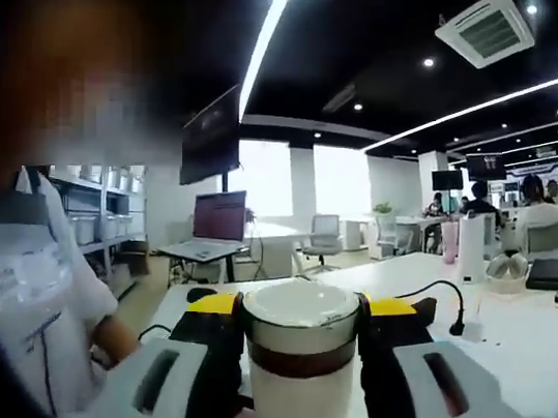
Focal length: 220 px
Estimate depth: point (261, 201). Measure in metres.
Around 4.51 metres.

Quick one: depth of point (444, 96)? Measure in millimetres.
That's 2499 millimetres.

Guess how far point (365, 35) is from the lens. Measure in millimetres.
I'd say 1759 millimetres.

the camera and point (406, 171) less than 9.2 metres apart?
yes

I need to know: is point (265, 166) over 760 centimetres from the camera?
no

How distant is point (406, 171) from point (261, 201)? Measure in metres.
Roughly 3.90 metres.

